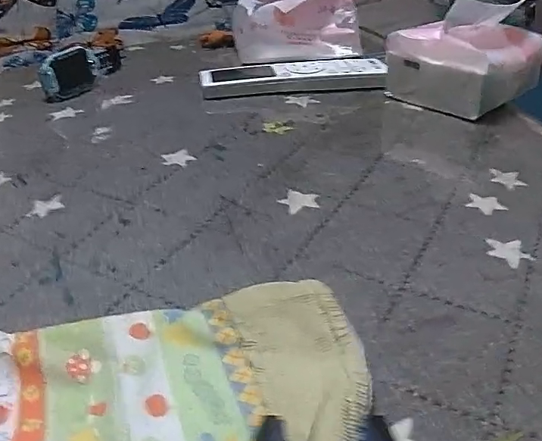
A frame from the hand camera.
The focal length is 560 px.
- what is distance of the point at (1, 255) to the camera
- Approx. 27.6 cm.
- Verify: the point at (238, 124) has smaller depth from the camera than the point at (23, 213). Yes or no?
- No.
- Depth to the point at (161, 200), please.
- Approx. 31.3 cm.
